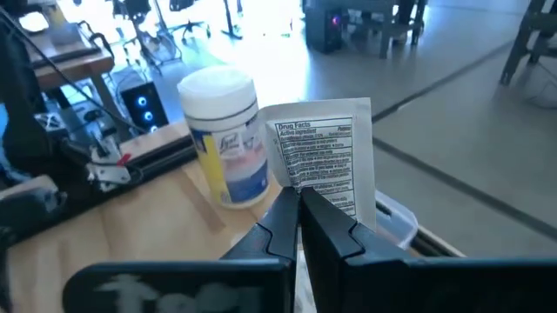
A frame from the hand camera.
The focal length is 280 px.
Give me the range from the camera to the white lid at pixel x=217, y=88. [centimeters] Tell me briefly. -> The distance from the camera to the white lid at pixel x=217, y=88 is 36.7 cm.
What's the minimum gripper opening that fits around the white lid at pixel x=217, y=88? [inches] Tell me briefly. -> In reality, the white lid at pixel x=217, y=88 is 3.8 in wide.
